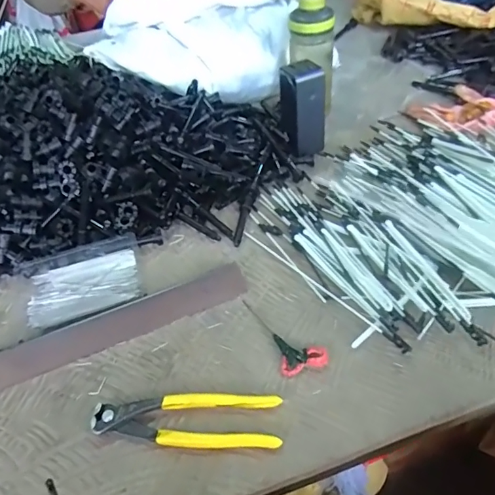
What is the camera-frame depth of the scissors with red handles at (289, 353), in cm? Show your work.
Opposite edges: (242, 302), (327, 354)
True size parallel to the image plane ≈ 10.0 cm
Size in pixels = √((327 - 242)² + (354 - 302)²) = 100 px
Focal length ≈ 460 px
Depth = focal length × true size / size in pixels = 460 × 10.0 / 100 = 46.0 cm
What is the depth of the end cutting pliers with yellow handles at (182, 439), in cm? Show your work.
Opposite edges: (96, 405), (278, 405)
True size parallel to the image plane ≈ 15.9 cm
Size in pixels = 278 - 96 = 182 px
Depth = focal length × true size / size in pixels = 460 × 15.9 / 182 = 40.2 cm
